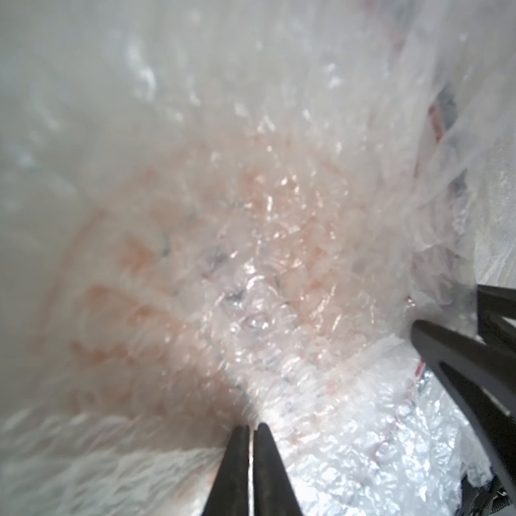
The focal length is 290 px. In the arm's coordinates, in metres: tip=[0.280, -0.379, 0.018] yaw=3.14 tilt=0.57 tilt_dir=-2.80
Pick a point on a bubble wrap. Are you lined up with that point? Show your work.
Bubble wrap: pixel (296, 268)
Spot straight below the gripper: (258, 424)
Error right in the image ≈ 0.012 m
Error up in the image ≈ 0.050 m
Image right, in the arm's axes = (cos(yaw), sin(yaw)) = (cos(3.14), sin(3.14)) = (-1.000, 0.002)
Image up, in the arm's axes = (-sin(yaw), cos(yaw)) = (-0.002, -1.000)
Move = error right × image right + error up × image up = 0.012 × (-1.000, 0.002) + 0.050 × (-0.002, -1.000) = (-0.012, -0.050) m
New position = tip + move = (0.280, -0.379) + (-0.012, -0.050) = (0.268, -0.429) m
Length of the move = √((-0.012)² + (-0.050)²) = 0.051 m
Lined up (within 0.02 m)? 0.051 ≥ 0.02, so no
